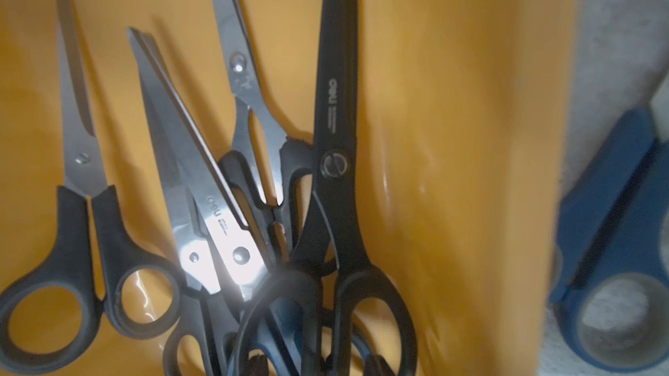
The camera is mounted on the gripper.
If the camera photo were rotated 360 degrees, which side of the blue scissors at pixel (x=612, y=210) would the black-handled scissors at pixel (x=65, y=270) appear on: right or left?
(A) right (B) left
(B)
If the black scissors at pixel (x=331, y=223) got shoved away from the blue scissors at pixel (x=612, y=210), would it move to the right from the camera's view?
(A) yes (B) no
(B)
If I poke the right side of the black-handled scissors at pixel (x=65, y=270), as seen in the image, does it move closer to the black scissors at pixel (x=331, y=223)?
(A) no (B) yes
(A)
